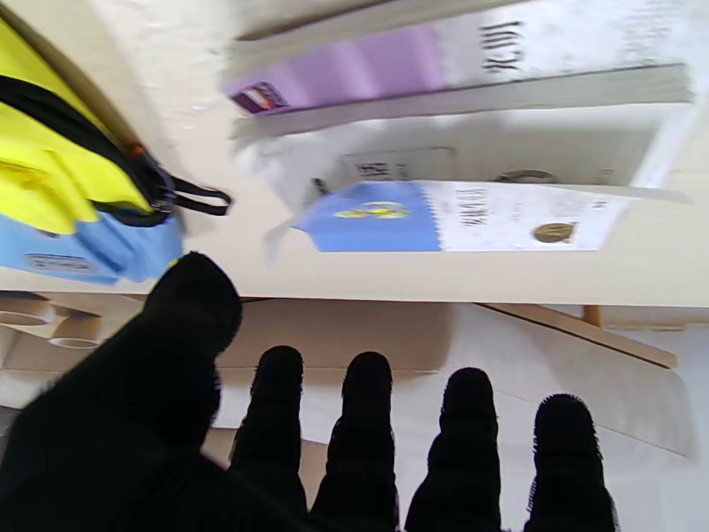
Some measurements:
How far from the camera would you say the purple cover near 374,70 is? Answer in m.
0.201
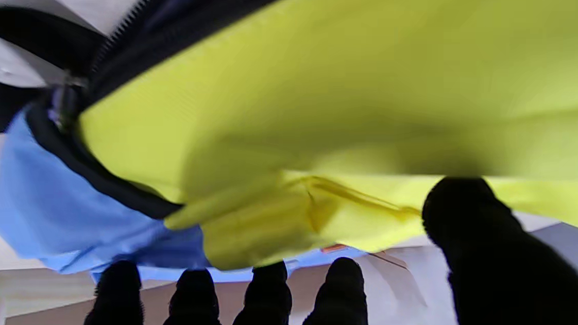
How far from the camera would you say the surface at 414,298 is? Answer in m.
0.724
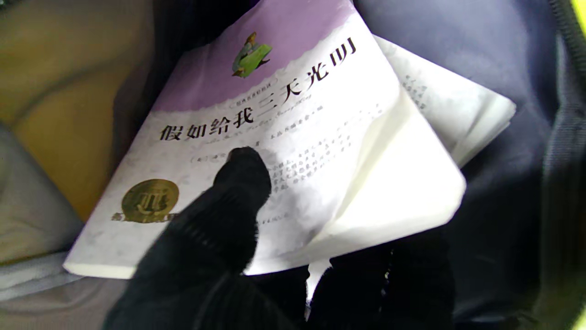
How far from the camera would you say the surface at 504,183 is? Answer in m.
0.117
